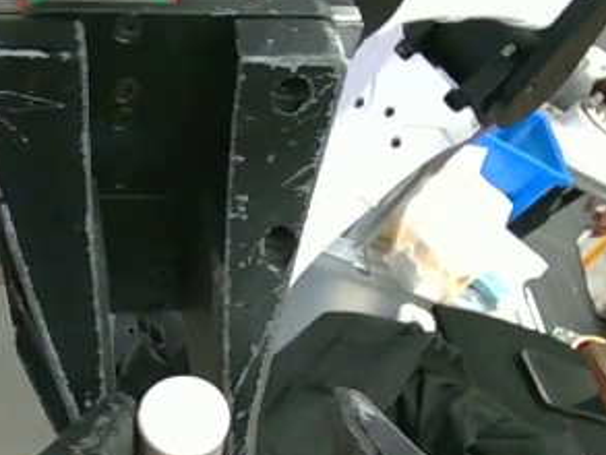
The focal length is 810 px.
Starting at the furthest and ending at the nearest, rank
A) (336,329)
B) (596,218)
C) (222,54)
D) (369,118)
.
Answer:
(596,218) → (336,329) → (369,118) → (222,54)

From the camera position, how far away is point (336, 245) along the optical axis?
0.922 meters

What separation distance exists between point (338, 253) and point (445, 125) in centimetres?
42.0

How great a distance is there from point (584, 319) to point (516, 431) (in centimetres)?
239.5

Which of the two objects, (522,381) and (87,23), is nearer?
(87,23)

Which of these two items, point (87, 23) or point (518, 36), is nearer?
point (87, 23)

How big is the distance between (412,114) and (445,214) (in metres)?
0.418

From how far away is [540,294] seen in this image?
2.940m

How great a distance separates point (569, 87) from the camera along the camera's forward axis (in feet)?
4.573

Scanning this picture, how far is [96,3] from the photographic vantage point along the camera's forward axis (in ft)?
0.493

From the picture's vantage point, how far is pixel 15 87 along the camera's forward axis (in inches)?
5.63

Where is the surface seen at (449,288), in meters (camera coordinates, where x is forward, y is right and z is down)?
(0.943, 0.166, 0.071)

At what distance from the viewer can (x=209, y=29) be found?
0.514 ft

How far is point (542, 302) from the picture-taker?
2900 mm

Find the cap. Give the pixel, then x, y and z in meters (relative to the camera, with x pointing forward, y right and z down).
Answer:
[178,420], at (0.134, -0.021, 0.033)

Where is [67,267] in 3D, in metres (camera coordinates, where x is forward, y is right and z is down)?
(0.161, -0.048, 0.008)

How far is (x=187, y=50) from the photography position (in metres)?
0.159

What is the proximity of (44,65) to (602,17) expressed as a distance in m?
0.396
